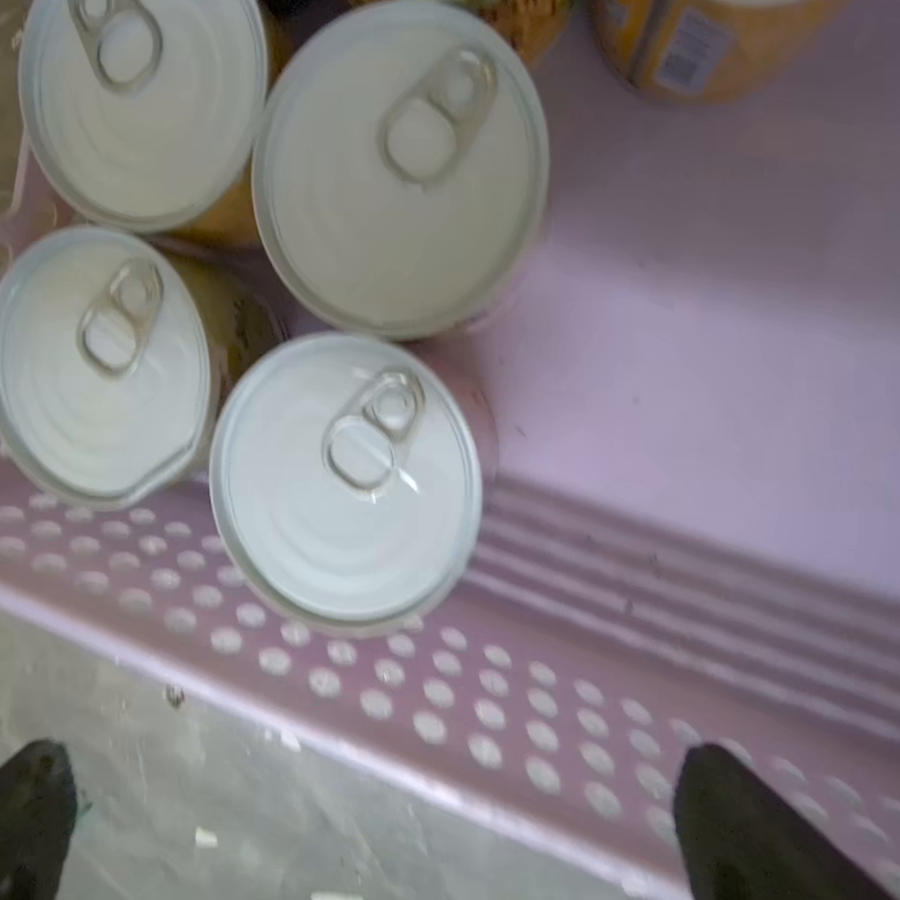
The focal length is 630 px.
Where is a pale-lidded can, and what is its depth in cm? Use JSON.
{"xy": [122, 340], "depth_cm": 18.0}
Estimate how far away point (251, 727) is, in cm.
25.4
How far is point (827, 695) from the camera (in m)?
0.201
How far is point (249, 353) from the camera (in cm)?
19.8
